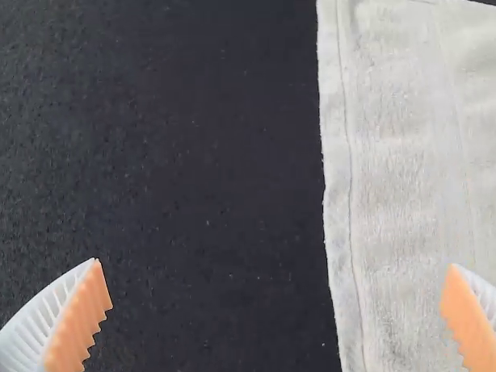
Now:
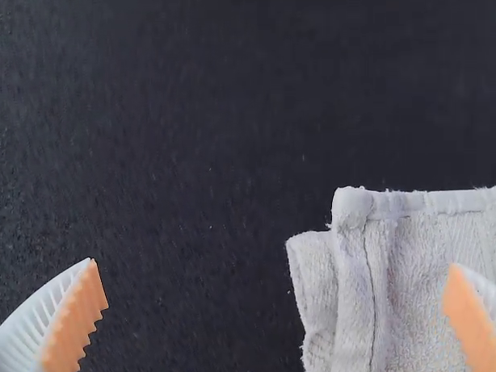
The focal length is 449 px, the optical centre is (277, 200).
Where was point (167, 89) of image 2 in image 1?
[225, 134]
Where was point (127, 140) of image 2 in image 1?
[183, 181]
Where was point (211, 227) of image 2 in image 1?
[259, 275]
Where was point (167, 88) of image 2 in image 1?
[225, 132]
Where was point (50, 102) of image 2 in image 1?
[104, 130]
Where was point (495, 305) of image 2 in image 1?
on the gripper
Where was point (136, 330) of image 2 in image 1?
[181, 362]
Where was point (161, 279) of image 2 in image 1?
[208, 319]
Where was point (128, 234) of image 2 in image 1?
[179, 274]
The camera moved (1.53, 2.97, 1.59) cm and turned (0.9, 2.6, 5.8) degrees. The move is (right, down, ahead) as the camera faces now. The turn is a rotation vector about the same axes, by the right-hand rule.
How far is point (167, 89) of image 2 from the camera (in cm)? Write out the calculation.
In image 1: (225, 134)
Lens distortion: too large to triangulate
Depth by eye ≈ 22.2 cm
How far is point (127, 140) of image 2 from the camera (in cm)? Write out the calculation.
In image 1: (183, 181)
Lens distortion: too large to triangulate
Depth by eye ≈ 21.2 cm
